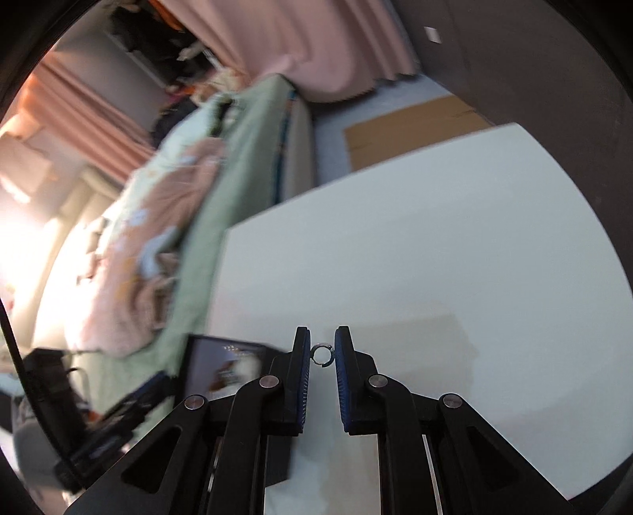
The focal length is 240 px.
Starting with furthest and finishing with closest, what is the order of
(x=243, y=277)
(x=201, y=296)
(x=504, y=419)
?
1. (x=201, y=296)
2. (x=243, y=277)
3. (x=504, y=419)

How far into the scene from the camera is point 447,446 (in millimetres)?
48

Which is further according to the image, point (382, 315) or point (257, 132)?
point (257, 132)

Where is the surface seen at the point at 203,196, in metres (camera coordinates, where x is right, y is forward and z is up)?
(-0.261, 0.483, 0.169)

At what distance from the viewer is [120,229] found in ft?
2.830

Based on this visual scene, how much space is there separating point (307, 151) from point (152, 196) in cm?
68.1

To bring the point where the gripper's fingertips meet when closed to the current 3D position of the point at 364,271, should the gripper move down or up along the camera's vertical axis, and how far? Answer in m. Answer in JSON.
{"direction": "up", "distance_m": 0.037}

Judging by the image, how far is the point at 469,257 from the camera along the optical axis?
0.542 feet

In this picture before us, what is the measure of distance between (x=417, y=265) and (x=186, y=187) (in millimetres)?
574

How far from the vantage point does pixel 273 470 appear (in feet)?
0.447

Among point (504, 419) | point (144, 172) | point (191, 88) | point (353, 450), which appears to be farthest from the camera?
point (191, 88)

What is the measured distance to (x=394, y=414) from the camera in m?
0.060

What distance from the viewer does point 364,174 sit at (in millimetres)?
266

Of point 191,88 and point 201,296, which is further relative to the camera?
point 191,88

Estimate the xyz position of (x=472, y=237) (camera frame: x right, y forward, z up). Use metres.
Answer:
(0.124, 0.170, 0.029)

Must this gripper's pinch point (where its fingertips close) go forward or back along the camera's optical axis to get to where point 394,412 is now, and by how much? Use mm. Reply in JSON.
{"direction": "back", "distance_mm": 69}

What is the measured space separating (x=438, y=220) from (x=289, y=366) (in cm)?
17.5

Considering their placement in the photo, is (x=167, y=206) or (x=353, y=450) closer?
(x=353, y=450)

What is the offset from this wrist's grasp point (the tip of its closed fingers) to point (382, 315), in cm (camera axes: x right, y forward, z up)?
(4.7, 5.5, 0.3)

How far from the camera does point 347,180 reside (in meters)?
0.276

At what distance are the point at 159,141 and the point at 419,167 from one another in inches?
78.14

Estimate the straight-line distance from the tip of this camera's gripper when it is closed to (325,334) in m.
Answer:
0.074

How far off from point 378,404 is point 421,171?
23.3cm

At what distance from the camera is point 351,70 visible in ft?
3.316

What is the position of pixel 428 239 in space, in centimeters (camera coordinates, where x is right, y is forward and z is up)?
(9.1, 19.1, 2.8)

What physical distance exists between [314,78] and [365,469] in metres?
1.538

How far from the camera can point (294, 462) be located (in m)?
0.156
